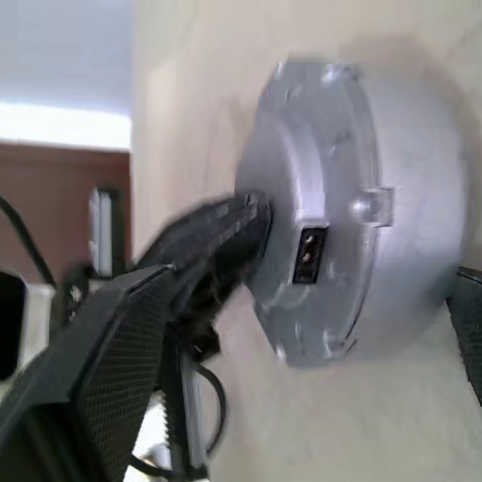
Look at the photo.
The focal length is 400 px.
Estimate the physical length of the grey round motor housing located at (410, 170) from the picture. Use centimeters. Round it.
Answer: 7 cm.
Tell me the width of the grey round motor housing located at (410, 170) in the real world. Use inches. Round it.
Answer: 2 in.
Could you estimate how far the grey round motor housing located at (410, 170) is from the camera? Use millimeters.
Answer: 81 mm.
